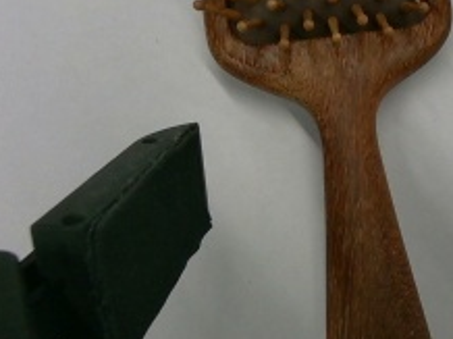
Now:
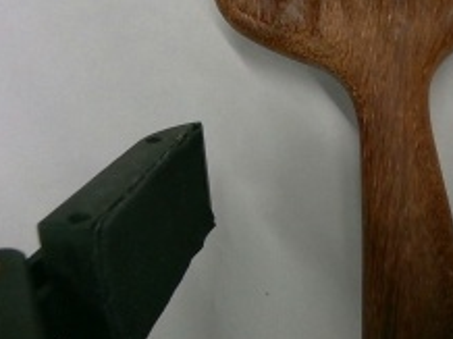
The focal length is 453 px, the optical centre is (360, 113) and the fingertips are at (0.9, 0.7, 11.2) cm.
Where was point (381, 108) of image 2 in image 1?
[338, 128]
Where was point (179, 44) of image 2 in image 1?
[178, 83]
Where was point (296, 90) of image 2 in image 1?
[272, 118]
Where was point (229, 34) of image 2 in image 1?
[219, 75]
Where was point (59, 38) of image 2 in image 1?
[76, 78]
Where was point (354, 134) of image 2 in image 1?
[319, 150]
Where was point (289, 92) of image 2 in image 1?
[267, 120]
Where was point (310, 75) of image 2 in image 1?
[284, 106]
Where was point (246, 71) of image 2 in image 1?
[232, 104]
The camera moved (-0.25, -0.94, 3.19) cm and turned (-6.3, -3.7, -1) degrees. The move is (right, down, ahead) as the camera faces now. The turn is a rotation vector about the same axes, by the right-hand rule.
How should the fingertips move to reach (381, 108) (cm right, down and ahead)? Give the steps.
Same point in image 1: (338, 128)
Lens distortion: small
With the camera's turn undone = (338, 128) rotated by (6.3, 3.7, 1) degrees = (367, 78)
Parallax in y = 78 − 108 = -30 px
Pixels from centre = 78 − 113 = -35 px
Depth = (focal length × move down − pixels from centre × move ahead) ÷ parallax = (453 × (-0.94) − (-35) × 3.19) ÷ (-30) = (-425.82 − (-111.65)) ÷ (-30) = -314.17 ÷ (-30) = 10.5 cm
Right of the camera = (x − centre x) × depth ÷ focal length = (381 − 360) × 10.5 ÷ 453 = 0.5 cm
Down from the camera = (y − centre y) × depth ÷ focal length = (108 − 113) × 10.5 ÷ 453 = -0.1 cm
From the fingertips = (right, down, depth) − fingertips = (0.5, -0.1, 10.5) − (0.9, 0.7, 11.2) = (-0.4, -0.8, -0.7) cm
Between the fingers? yes
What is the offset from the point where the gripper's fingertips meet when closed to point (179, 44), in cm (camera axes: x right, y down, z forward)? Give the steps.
Same point in image 1: (178, 83)
Lens distortion: small
With the camera's turn undone = (178, 83) rotated by (6.3, 3.7, 1) degrees = (210, 31)
Parallax in x = 210 − 179 = 31 px
Pixels from centre = 210 − 360 = -150 px
Depth = (focal length × move right − pixels from centre × move ahead) ÷ parallax = (453 × (-0.25) − (-150) × 3.19) ÷ 31 = (-113.25 − (-478.5)) ÷ 31 = 365.25 ÷ 31 = 11.8 cm
Right of the camera = (x − centre x) × depth ÷ focal length = (179 − 360) × 11.8 ÷ 453 = -4.7 cm
Down from the camera = (y − centre y) × depth ÷ focal length = (44 − 113) × 11.8 ÷ 453 = -1.8 cm
From the fingertips = (right, down, depth) − fingertips = (-4.7, -1.8, 11.8) − (0.9, 0.7, 11.2) = (-5.6, -2.5, 0.6) cm
Between the fingers? no
